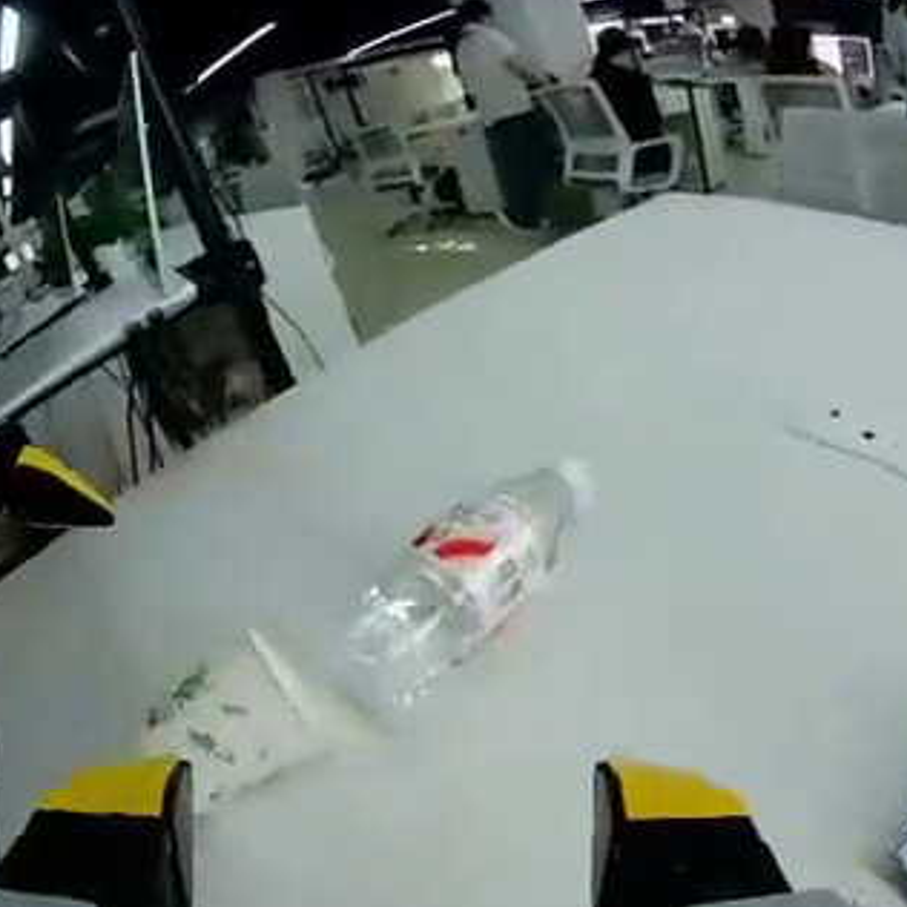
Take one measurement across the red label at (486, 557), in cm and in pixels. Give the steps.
True size ≈ 5.5 cm
Edges: (453, 510), (516, 599)
Size in pixels = √((516 − 453)² + (599 − 510)²) = 109 px
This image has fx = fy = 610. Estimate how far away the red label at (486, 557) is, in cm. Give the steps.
Depth = focal length × true size ÷ size in pixels = 610 × 5.5 ÷ 109 = 30.8 cm
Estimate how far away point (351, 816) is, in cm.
24.7
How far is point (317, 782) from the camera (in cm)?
26.7
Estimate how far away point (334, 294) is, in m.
2.111
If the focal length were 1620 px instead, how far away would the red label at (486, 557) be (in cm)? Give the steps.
Depth = focal length × true size ÷ size in pixels = 1620 × 5.5 ÷ 109 = 81.7 cm
